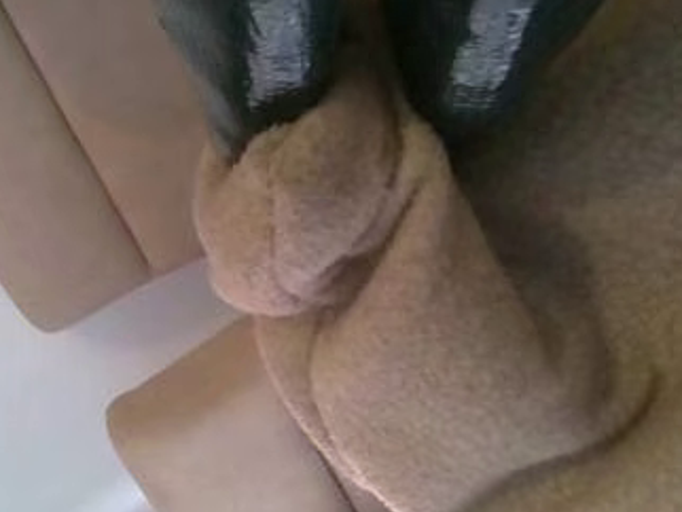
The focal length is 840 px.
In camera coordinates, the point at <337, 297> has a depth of 8.3 centimeters.
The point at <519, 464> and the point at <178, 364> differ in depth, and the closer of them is the point at <519, 464>.
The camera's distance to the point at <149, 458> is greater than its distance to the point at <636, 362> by 84.3 centimeters.
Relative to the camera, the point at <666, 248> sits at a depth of 9.5 centimeters.
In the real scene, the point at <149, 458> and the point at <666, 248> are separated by 91.1 centimeters, point to point.
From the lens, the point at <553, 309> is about 9.5 centimeters away.
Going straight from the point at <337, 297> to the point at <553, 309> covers 2.6 centimeters.
